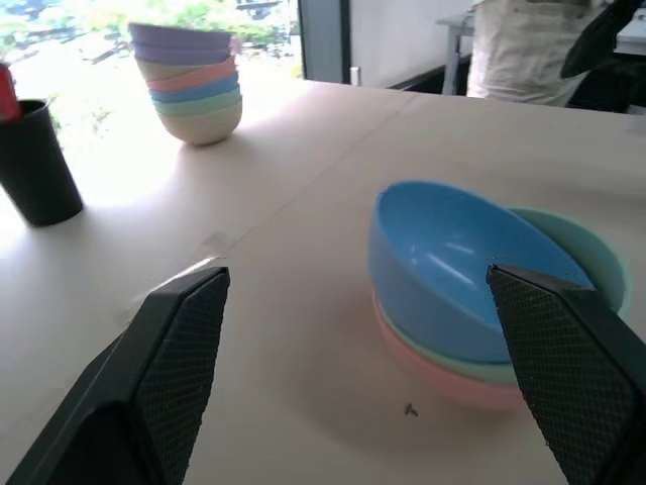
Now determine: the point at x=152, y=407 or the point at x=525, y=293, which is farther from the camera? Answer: the point at x=525, y=293
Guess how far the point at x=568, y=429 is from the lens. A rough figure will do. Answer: ~70 mm
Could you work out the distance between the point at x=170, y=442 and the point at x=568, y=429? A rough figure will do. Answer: ~70 mm
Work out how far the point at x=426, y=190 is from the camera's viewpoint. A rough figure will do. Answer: ~265 mm
